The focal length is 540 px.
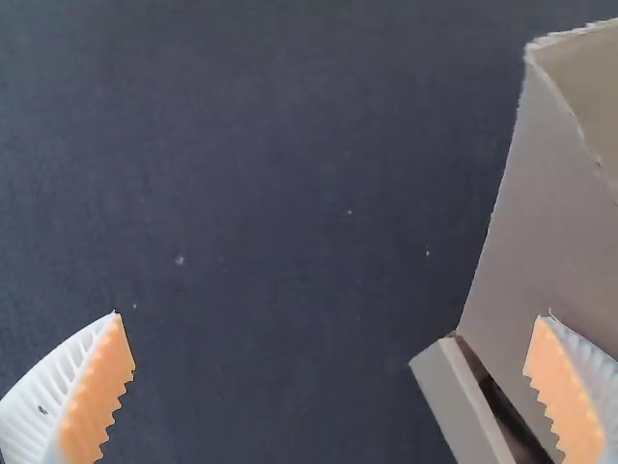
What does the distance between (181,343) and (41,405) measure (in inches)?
7.17

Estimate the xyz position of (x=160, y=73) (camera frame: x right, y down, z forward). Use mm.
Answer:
(-111, -108, 313)

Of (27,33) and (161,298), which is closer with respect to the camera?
(161,298)

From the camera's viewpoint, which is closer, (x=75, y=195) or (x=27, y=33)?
(x=75, y=195)

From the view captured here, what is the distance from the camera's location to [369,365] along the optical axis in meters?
0.27

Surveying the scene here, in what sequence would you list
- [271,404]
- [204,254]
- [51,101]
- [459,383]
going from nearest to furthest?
1. [459,383]
2. [271,404]
3. [204,254]
4. [51,101]

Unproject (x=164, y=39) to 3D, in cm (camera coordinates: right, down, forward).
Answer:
(-11.4, -13.7, 32.1)

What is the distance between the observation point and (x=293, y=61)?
0.32 m

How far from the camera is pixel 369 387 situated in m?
0.27

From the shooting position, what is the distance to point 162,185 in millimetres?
291

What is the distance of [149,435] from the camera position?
0.25 m

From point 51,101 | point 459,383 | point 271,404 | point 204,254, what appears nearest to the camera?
point 459,383

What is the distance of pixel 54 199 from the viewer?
0.29 meters

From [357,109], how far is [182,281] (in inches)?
5.58

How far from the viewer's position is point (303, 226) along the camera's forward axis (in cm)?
28.8

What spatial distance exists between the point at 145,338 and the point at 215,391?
48 mm

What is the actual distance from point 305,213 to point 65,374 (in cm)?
20.1

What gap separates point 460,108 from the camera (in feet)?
1.03

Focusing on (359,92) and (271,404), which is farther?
(359,92)

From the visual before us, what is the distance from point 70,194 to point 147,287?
0.08 metres

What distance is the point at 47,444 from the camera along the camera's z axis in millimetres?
79

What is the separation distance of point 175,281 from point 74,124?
0.429ft

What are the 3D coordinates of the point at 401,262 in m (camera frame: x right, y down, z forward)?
(0.036, 0.011, 0.284)
